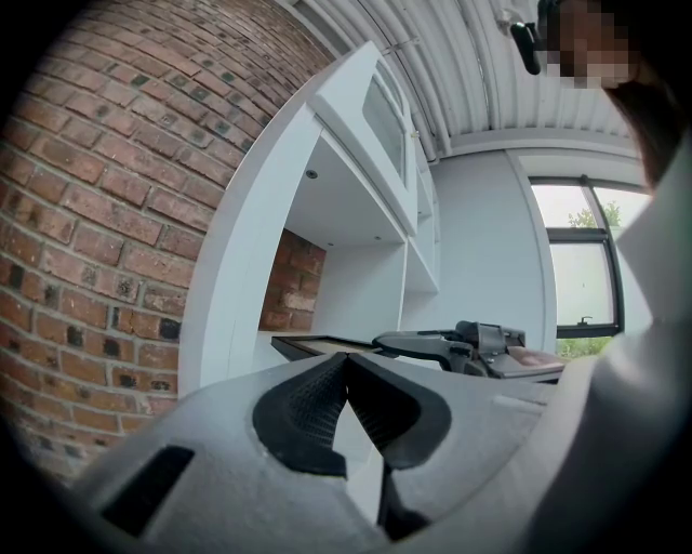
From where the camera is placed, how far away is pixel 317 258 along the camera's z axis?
0.530 meters

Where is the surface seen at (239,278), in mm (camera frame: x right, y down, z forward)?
(-61, 3, 83)

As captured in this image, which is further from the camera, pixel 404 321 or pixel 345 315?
pixel 404 321

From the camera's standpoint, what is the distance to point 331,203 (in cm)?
24.0

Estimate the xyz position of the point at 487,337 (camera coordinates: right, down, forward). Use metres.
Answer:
(0.144, 0.065, 0.131)

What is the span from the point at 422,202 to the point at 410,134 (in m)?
0.325

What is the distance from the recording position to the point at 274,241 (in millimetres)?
101

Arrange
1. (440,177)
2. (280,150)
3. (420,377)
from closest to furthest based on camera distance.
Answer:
(420,377) < (280,150) < (440,177)

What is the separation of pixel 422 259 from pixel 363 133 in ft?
1.243

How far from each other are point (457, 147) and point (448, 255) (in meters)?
1.163

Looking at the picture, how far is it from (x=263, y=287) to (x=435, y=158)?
69.65 inches

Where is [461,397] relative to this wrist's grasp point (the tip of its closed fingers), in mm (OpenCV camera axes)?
(39, -3, -61)

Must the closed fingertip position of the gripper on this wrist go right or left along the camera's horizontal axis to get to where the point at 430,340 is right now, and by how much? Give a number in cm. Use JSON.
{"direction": "right", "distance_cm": 8.4}

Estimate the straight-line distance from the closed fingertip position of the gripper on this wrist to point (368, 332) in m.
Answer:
0.219

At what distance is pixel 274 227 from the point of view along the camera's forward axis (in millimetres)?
100

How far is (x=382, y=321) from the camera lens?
0.307m

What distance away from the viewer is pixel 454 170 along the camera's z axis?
123.5 cm

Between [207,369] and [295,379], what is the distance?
51 millimetres

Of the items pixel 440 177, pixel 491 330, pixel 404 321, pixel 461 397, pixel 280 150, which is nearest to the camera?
pixel 461 397

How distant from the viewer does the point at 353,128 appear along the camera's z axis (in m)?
0.141

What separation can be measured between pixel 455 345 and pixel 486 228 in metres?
1.287

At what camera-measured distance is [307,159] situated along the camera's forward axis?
119 mm

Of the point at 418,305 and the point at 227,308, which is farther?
the point at 418,305

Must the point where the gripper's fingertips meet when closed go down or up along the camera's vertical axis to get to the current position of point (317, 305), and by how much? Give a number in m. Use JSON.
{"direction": "down", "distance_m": 0.030}

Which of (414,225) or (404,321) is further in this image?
(404,321)

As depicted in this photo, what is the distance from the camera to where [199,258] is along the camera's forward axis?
0.206 meters

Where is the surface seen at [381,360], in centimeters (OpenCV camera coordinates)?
(2.1, 5.4, 9.3)
